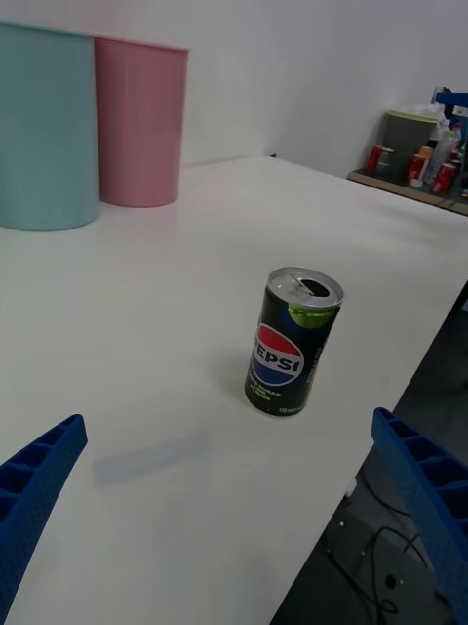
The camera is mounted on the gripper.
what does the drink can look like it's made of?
metal, probably aluminium
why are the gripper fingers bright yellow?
they're actually blue, not yellow.
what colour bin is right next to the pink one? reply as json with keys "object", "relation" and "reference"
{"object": "teal bin", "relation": "next to", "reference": "pink bin"}
Looking at this photo, what's the depth of the Pepsi logo near column 290, row 345? (Unit: cm)
25.4
More than 20 centimeters between the camera and the spot at column 292, row 388? Yes or no?
yes
